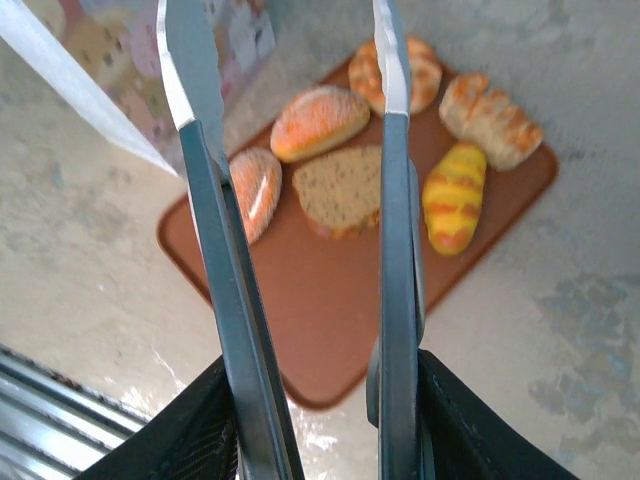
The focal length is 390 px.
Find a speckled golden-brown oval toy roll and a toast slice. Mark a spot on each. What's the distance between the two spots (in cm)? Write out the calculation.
Speckled golden-brown oval toy roll: at (325, 115), depth ≈ 39.8 cm
Toast slice: at (336, 187), depth ≈ 40.5 cm
Gap in the image plane ≈ 7.3 cm
Depth gap = 40.5 − 39.8 = 0.7 cm
Total distance = √(gap in the image plane² + depth gap²) = √(7.3² + 0.7²) = 7.3 cm
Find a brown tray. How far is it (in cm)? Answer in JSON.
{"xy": [318, 282], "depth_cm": 40.3}
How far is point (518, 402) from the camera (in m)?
0.369
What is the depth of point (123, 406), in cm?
38.3
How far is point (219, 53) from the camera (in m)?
0.398
